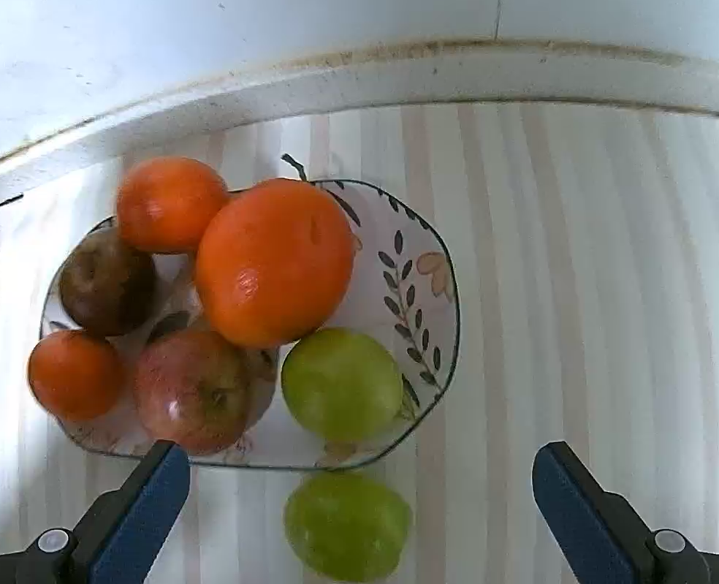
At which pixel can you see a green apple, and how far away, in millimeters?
(341, 384), 191 millimeters

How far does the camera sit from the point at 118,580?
0.211 feet

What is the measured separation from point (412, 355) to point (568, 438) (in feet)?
0.329

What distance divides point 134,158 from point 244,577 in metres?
0.319

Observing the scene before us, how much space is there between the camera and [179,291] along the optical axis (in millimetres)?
275

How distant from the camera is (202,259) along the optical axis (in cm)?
20.3

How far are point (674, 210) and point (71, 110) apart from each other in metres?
0.445

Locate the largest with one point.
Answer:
[275,263]

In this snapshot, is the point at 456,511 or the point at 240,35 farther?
the point at 240,35

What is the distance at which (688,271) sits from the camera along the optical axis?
0.235 meters

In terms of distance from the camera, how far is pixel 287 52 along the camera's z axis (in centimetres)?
26.5

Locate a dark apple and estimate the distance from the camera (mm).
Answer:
[107,285], 226 mm

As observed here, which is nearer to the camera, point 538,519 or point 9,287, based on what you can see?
point 538,519

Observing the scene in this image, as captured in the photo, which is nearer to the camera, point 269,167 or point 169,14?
point 169,14

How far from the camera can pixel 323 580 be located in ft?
0.712

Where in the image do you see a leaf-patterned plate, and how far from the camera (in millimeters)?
(429,292), 236 millimeters

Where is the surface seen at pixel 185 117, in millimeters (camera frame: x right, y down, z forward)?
(-127, -130, 298)

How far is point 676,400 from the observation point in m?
0.214

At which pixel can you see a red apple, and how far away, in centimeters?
(191, 391), 19.5 centimeters

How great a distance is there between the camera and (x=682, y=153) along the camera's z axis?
25.7 cm

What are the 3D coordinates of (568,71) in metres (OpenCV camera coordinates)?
(0.141, -0.152, 0.257)

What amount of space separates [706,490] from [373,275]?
0.248 metres
